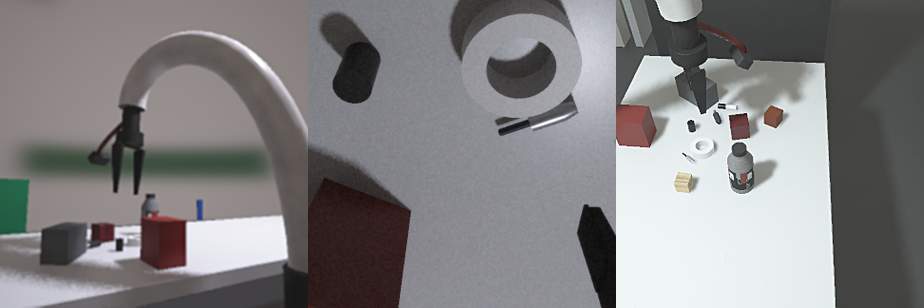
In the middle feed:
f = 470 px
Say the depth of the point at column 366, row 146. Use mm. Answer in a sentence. It's 273 mm away.
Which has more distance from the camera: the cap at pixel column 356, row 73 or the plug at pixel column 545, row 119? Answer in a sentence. The plug lies farther out.
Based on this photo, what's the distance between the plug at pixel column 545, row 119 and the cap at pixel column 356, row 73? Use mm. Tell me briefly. Estimated: 99 mm.
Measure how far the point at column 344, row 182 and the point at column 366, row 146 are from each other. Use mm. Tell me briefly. Somewhere around 34 mm.
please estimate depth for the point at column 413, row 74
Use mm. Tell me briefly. About 241 mm from the camera.
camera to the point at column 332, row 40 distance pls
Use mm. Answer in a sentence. Its depth is about 229 mm.
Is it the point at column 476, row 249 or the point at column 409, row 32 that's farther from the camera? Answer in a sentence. The point at column 476, row 249 is the farther one.
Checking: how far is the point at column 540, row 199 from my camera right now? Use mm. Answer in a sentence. Its depth is about 299 mm.
